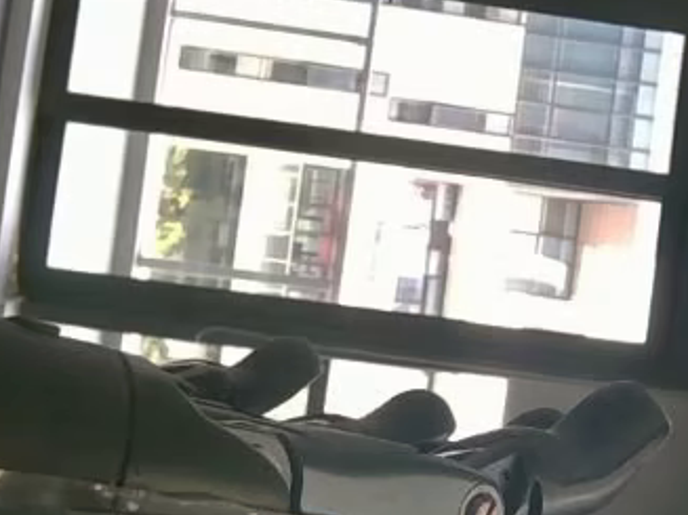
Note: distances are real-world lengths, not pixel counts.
point column 438, row 276–point column 137, row 146 distance:
0.94 m
point column 57, row 272–point column 41, row 240 distance:
0.10 m
point column 108, row 148–point column 478, row 104 distance:
1.07 m
point column 438, row 276 distance from lens:
2.60 m
depth of point column 137, row 146:
2.65 m
